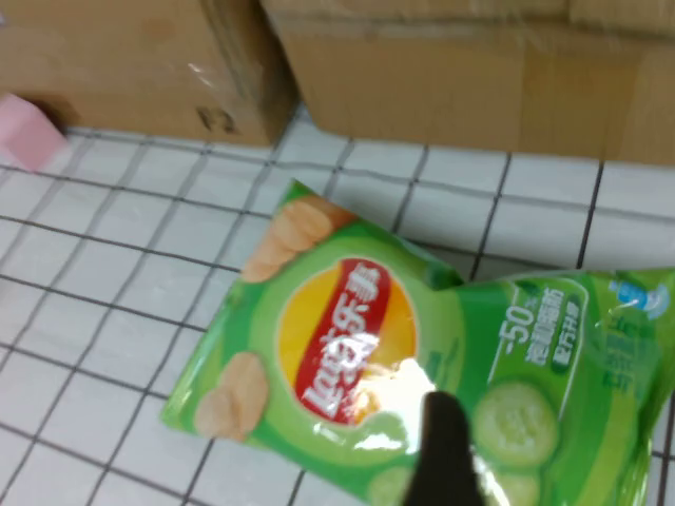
### farther from camera: pixel (x=212, y=194) or pixel (x=597, y=462)?
pixel (x=212, y=194)

### How far from the camera would you say pixel (x=266, y=160) is?
0.402 meters

### Guess how far pixel (x=378, y=127) is from the lens.
0.376 meters

